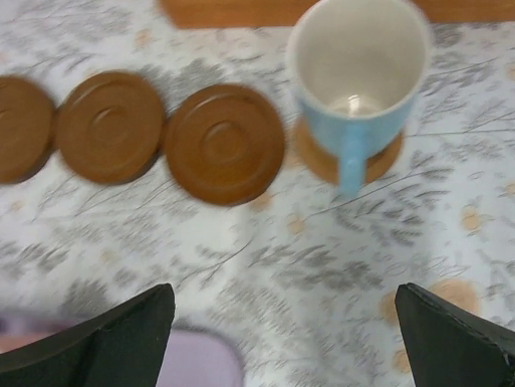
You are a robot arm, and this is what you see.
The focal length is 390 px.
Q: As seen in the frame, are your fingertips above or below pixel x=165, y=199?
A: Below.
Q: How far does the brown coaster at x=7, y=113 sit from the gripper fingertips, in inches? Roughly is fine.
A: Approximately 15 inches.
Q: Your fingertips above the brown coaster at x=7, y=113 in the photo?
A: No.
